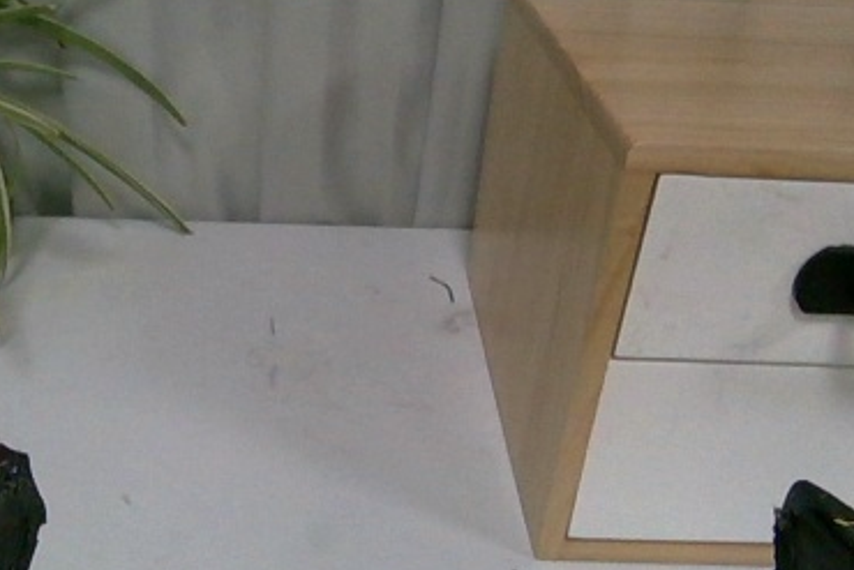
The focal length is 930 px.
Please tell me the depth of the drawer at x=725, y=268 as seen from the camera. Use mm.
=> Approximately 342 millimetres.
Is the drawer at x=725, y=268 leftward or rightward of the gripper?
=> Going by the photo, right.
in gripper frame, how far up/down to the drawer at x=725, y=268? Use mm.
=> Move the gripper 98 millimetres down.
